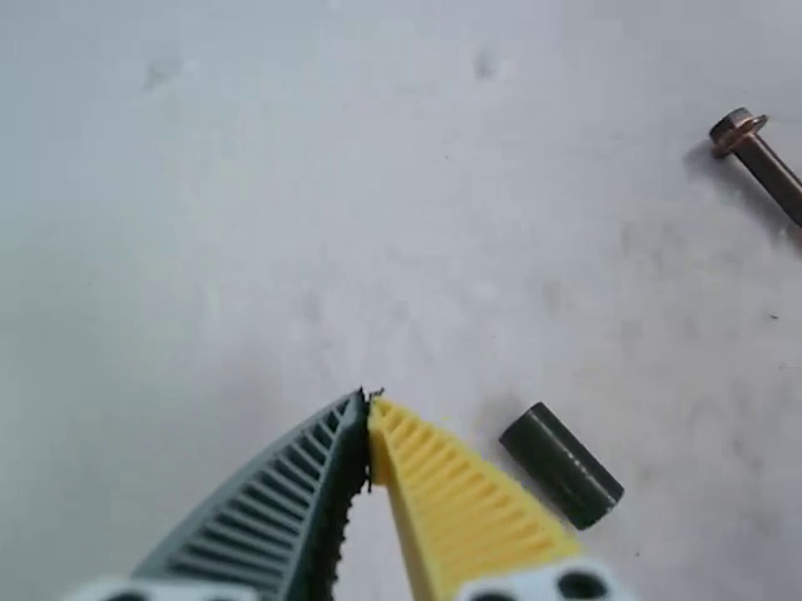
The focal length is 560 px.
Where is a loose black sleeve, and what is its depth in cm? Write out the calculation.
Position in the image: (563, 465)
Opposite edges: (540, 486), (584, 445)
Size in the image = √((584 − 540)² + (486 − 445)²) = 60 px
Actual size ≈ 1.7 cm
Distance = focal length × actual size / size in the image = 560 × 1.7 / 60 = 15.9 cm
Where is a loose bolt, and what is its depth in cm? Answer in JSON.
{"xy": [758, 153], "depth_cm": 20.2}
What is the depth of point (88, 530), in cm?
17.1
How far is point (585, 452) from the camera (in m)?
0.162
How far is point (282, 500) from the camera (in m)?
0.093
